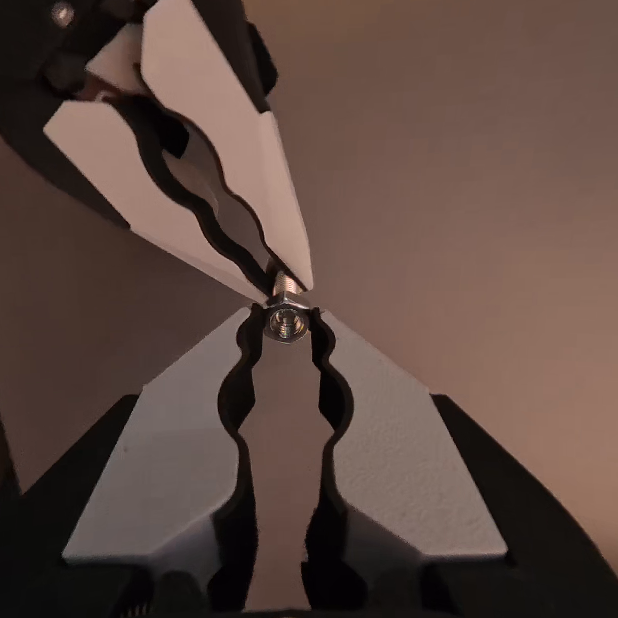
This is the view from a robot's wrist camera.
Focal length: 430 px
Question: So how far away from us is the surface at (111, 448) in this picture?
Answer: From the look of it, the surface at (111, 448) is 3.0 inches from the camera.

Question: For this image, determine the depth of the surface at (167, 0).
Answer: From where the picture was taken, the surface at (167, 0) is about 5.2 inches away.

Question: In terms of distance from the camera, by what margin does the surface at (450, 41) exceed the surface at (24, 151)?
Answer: With the surface at (24, 151) set to zero depth, the surface at (450, 41) sits at 4.6 inches.

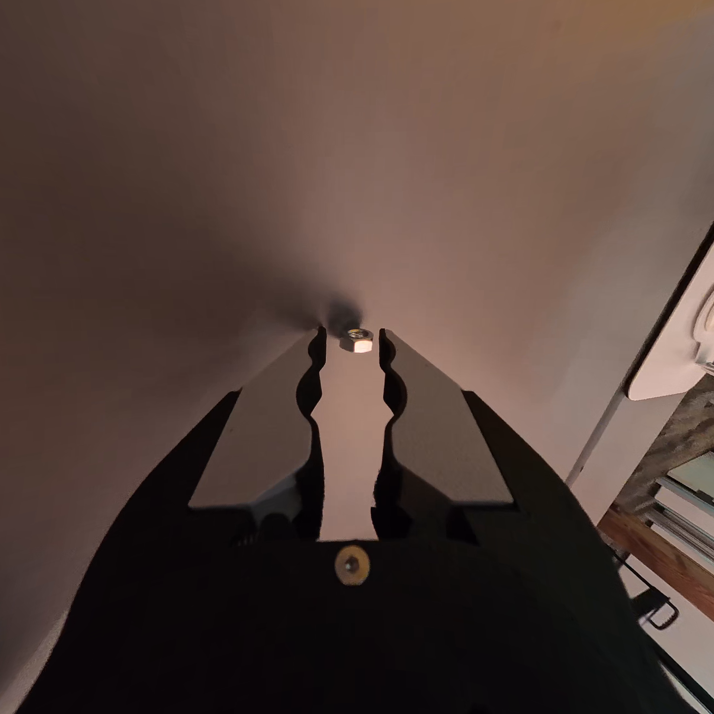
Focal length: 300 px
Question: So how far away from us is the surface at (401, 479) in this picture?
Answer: From the look of it, the surface at (401, 479) is 2.7 inches from the camera.

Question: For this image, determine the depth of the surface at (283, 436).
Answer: From where the picture was taken, the surface at (283, 436) is about 3.1 inches away.

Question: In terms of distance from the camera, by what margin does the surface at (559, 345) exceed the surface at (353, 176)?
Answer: With the surface at (353, 176) set to zero depth, the surface at (559, 345) sits at 4.4 inches.

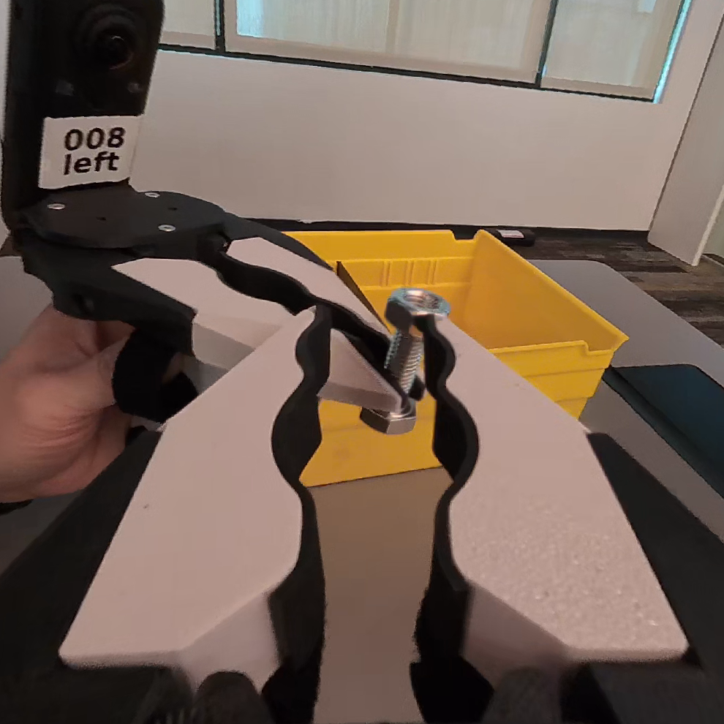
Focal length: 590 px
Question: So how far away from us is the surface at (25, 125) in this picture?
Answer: From the look of it, the surface at (25, 125) is 8.3 inches from the camera.

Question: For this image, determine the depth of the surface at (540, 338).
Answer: From where the picture was taken, the surface at (540, 338) is about 18.6 inches away.

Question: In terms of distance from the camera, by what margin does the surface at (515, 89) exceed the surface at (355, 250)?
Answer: With the surface at (355, 250) set to zero depth, the surface at (515, 89) sits at 93.2 inches.

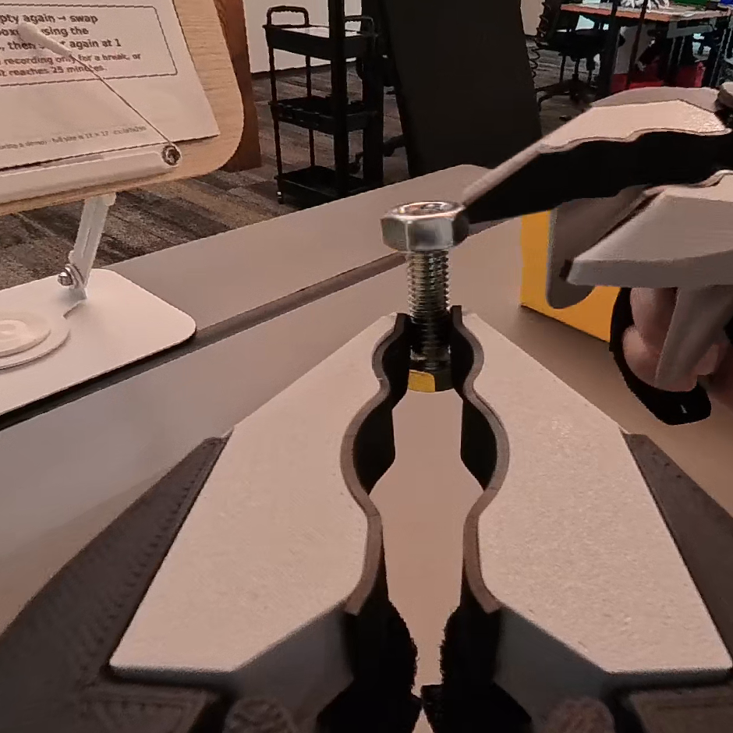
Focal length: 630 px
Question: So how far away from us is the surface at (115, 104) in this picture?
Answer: From the look of it, the surface at (115, 104) is 15.6 inches from the camera.

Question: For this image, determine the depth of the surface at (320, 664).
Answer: From where the picture was taken, the surface at (320, 664) is about 2.8 inches away.

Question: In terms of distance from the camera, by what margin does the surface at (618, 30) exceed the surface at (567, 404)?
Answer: With the surface at (567, 404) set to zero depth, the surface at (618, 30) sits at 145.3 inches.

